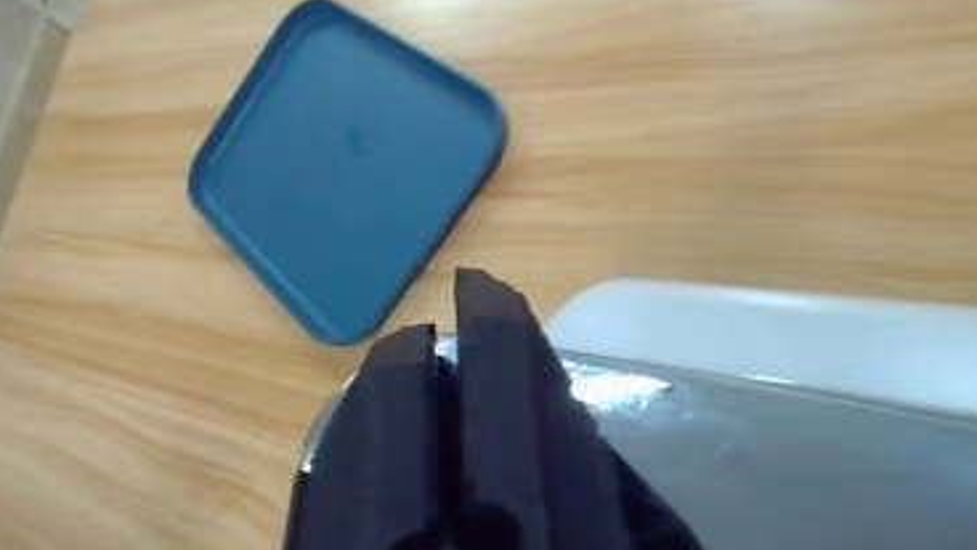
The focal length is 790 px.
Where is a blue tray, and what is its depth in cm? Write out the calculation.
Pixel: (349, 152)
Opposite edges: (257, 275), (419, 51)
Span in the image = √((419 − 257)² + (275 − 51)²) = 276 px
Actual span ≈ 16.7 cm
Distance = focal length × actual span / span in the image = 790 × 16.7 / 276 = 47.8 cm
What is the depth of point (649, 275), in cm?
35.8
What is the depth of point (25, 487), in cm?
60.1
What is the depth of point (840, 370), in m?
0.106
